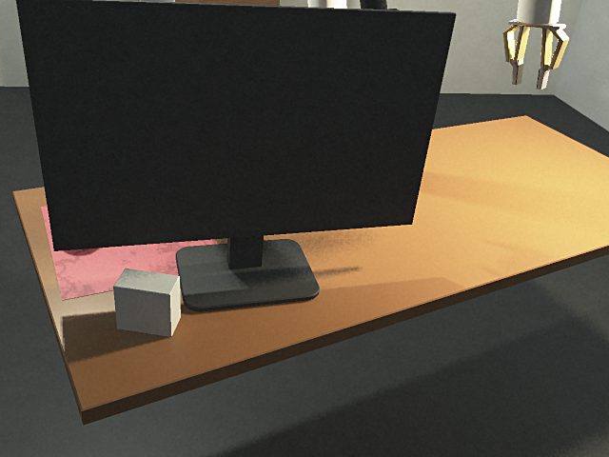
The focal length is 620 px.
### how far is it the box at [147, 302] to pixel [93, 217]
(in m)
0.152 m.

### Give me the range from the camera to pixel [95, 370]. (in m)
0.834 m.

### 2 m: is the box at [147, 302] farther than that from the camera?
No.

